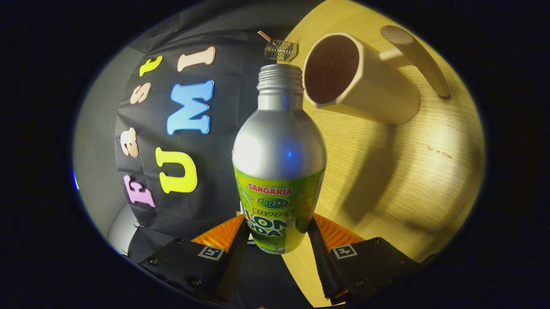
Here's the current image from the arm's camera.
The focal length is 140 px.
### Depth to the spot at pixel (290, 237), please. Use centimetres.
10.5 cm or so.

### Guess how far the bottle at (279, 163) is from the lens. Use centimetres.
Maybe 7.0 cm.

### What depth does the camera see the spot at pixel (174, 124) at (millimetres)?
582 mm or so.

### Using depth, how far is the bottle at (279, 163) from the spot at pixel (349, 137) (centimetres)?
My estimate is 15.7 cm.

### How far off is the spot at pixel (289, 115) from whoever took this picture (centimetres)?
Depth: 7.5 cm.

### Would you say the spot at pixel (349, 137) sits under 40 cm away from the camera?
yes

